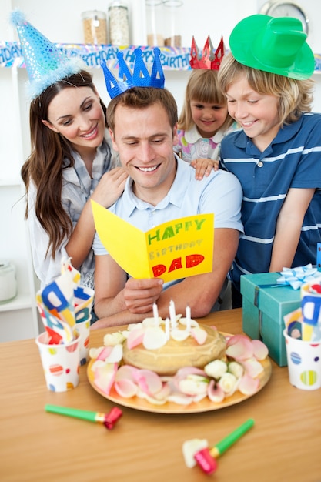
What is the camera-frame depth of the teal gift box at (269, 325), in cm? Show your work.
Edges: (276, 273), (281, 366)
Physical size across the line of sight ≈ 19.6 cm
Size in pixels = sqrt((281 - 276)^2 + (366 - 273)^2) = 93 px
Focal length ≈ 470 px
Depth = focal length * physical size / size in pixels = 470 * 19.6 / 93 = 99.1 cm
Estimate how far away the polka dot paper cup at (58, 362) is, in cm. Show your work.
Edges: (47, 334), (47, 387)
Physical size across the line of sight ≈ 9.7 cm
Size in pixels = 387 - 334 = 53 px
Depth = focal length * physical size / size in pixels = 470 * 9.7 / 53 = 86.0 cm
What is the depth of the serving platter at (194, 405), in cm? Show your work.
Edges: (86, 376), (270, 379)
Physical size across the line of sight ≈ 30.8 cm
Size in pixels = sqrt((270 - 86)^2 + (379 - 376)^2) = 184 px
Depth = focal length * physical size / size in pixels = 470 * 30.8 / 184 = 78.7 cm
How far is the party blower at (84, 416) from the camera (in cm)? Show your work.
Edges: (45, 410), (122, 413)
Physical size across the line of sight ≈ 13.0 cm
Size in pixels = sqrt((122 - 45)^2 + (413 - 410)^2) = 77 px
Depth = focal length * physical size / size in pixels = 470 * 13.0 / 77 = 79.4 cm
